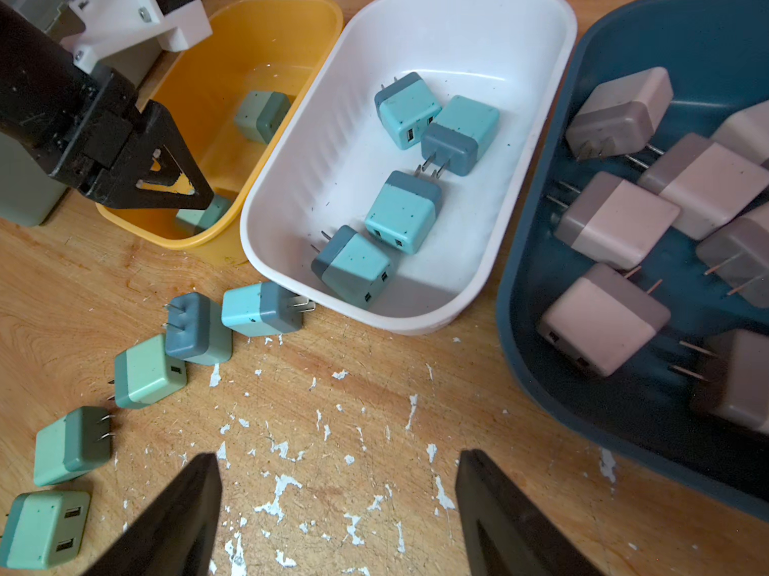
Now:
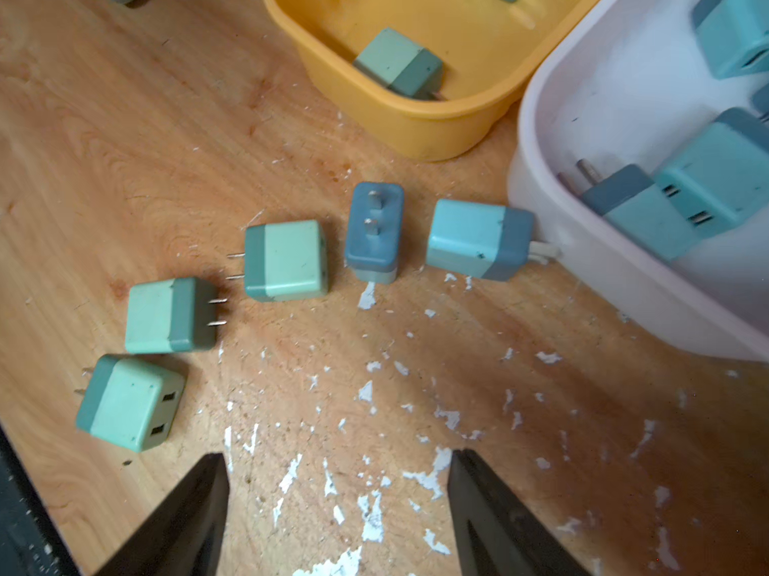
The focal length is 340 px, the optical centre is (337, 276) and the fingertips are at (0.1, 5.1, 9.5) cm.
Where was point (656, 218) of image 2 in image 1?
[360, 255]
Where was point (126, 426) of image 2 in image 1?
[34, 548]
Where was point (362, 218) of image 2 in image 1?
[174, 322]
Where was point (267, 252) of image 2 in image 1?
[129, 369]
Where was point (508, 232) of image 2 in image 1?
[264, 298]
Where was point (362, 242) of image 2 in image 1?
[175, 338]
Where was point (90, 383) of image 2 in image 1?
[7, 523]
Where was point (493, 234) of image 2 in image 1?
[256, 303]
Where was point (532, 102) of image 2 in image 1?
[245, 215]
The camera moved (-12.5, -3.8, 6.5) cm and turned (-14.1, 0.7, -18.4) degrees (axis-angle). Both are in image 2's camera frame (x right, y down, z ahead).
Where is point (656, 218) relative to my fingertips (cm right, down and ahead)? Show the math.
Match in image 1: (360, 255)
Lens distortion: small
Corrected for the turn = (360, 255) rotated by (14.1, -0.7, 18.4) degrees = (376, 178)
Disparity in x = 376 - 656 = -280 px
Pixels from centre = 376 - 337 = 39 px
Depth = (focal length · move right - pixels from centre · move ahead) / disparity = (340 · (-12.5) - 39 · 6.5) / (-280) = (-4250 - 253.5) / (-280) = -4503.5 / (-280) = 16.1 cm
Right of the camera ≈ 15.2 cm
Down from the camera ≈ -2.6 cm
Offset = (right, down, depth) - fingertips = (15.2, -2.6, 16.1) - (0.1, 5.1, 9.5) = (15.1, -7.7, 6.6) cm
Would closing now pinch that exact spot? no
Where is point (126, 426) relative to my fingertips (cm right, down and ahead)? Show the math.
Match in image 1: (34, 548)
Lens distortion: small
Corrected for the turn = (34, 548) rotated by (14.1, -0.7, 18.4) degrees = (11, 342)
Disparity in x = 11 - 126 = -115 px
Pixels from centre = 11 - 337 = -326 px
Depth = (focal length · move right - pixels from centre · move ahead) / disparity = (340 · (-12.5) - (-326) · 6.5) / (-115) = (-4250 - (-2119)) / (-115) = -2131 / (-115) = 18.5 cm
Right of the camera ≈ -11.5 cm
Down from the camera ≈ 7.6 cm
Offset = (right, down, depth) - fingertips = (-11.5, 7.6, 18.5) - (0.1, 5.1, 9.5) = (-11.6, 2.5, 9.0) cm
Would closing now pinch that exact spot? no
